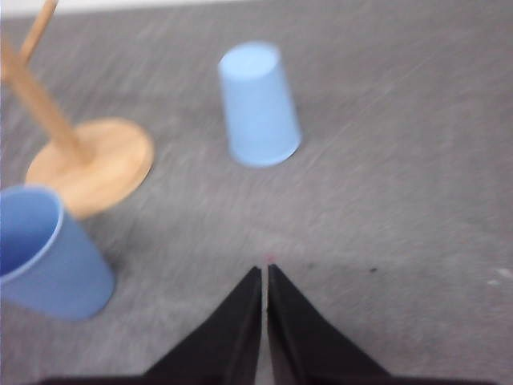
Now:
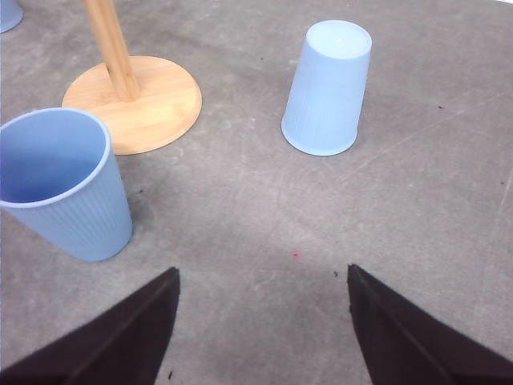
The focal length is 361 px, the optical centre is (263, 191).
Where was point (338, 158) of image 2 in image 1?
[289, 162]
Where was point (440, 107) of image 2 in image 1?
[368, 92]
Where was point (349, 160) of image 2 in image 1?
[299, 160]
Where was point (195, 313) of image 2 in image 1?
hidden
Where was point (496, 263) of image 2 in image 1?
[452, 213]
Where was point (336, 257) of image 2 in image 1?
[308, 251]
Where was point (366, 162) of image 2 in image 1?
[315, 158]
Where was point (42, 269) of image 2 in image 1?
[38, 341]
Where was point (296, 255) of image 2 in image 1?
[270, 259]
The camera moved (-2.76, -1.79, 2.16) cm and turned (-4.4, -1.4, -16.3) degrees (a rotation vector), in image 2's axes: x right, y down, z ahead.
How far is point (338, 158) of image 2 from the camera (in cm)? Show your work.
In image 1: (289, 162)
Lens distortion: small
With the camera's turn undone = (289, 162) rotated by (4.4, 1.4, 16.3) degrees = (309, 144)
Parallax in x = 309 − 338 = -29 px
Pixels from centre = 309 − 263 = 46 px
Depth = (focal length × move right − pixels from centre × move ahead) / parallax = (361 × (-2.76) − 46 × 2.16) / (-29) = (-996.36 − 99.36) / (-29) = -1095.72 / (-29) = 37.8 cm
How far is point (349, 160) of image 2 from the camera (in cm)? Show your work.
In image 1: (299, 160)
Lens distortion: small
With the camera's turn undone = (299, 160) rotated by (4.4, 1.4, 16.3) degrees = (319, 145)
Parallax in x = 319 − 349 = -30 px
Pixels from centre = 319 − 263 = 56 px
Depth = (focal length × move right − pixels from centre × move ahead) / parallax = (361 × (-2.76) − 56 × 2.16) / (-30) = (-996.36 − 120.96) / (-30) = -1117.32 / (-30) = 37.2 cm
